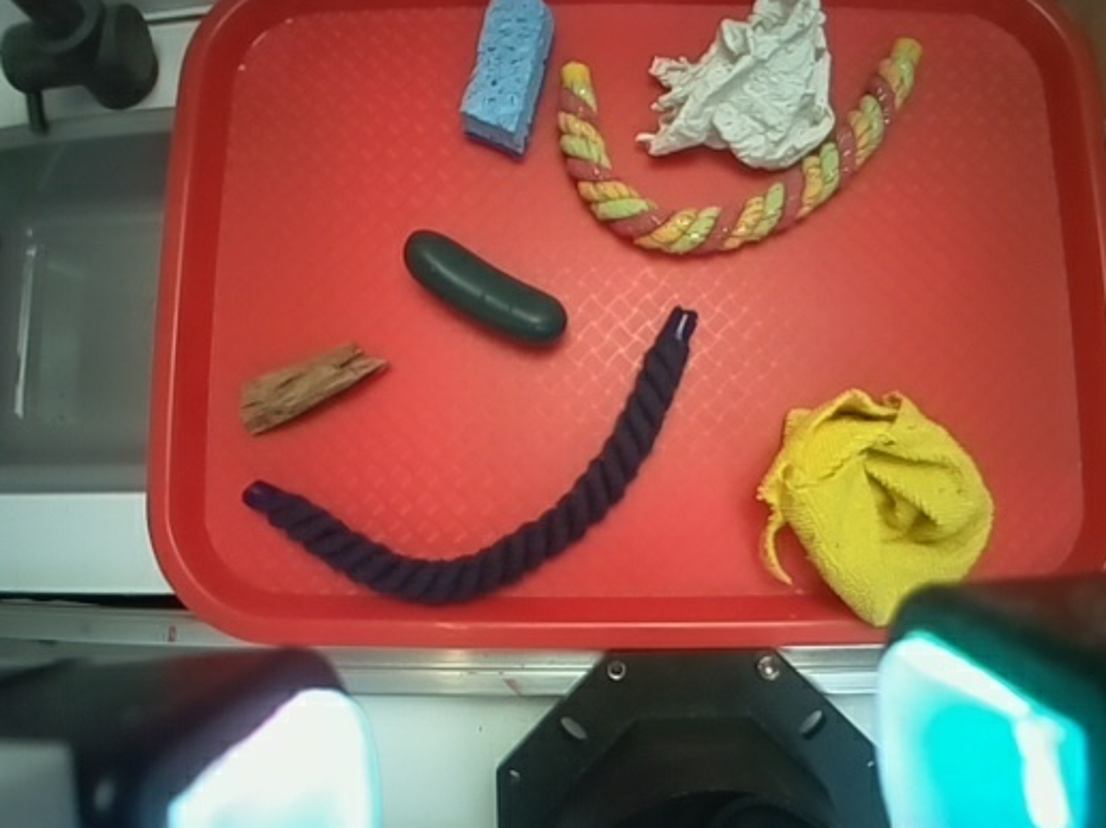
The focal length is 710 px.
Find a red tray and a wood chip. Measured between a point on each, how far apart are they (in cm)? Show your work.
Red tray: at (1051, 242), depth: about 31.7 cm
Wood chip: at (313, 388), depth: about 29.2 cm
Offset in the image plane: about 33.5 cm
Depth offset = 31.7 - 29.2 = 2.5 cm
Straight-line distance = sqrt(offset in the image plane^2 + depth offset^2) = sqrt(33.5^2 + 2.5^2) = 33.6 cm
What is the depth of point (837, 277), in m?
0.312
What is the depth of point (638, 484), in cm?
30.1
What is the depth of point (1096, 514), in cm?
30.1
